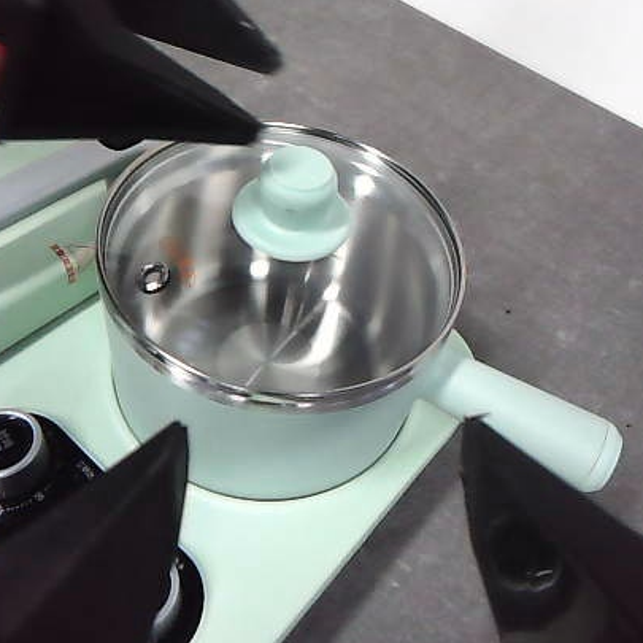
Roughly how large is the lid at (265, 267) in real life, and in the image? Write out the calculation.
True size ≈ 15.2 cm
Edges: (99, 267), (461, 267)
Apparent size = 461 - 99 = 362 px
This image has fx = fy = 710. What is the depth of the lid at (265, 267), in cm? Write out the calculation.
Distance from the camera = focal length × true size / apparent size = 710 × 15.2 / 362 = 29.8 cm
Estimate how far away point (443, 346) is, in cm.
29.1
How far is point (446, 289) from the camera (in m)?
0.31
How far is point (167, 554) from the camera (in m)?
0.11
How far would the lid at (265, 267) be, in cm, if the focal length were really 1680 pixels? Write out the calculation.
Distance from the camera = focal length × true size / apparent size = 1680 × 15.2 / 362 = 70.5 cm
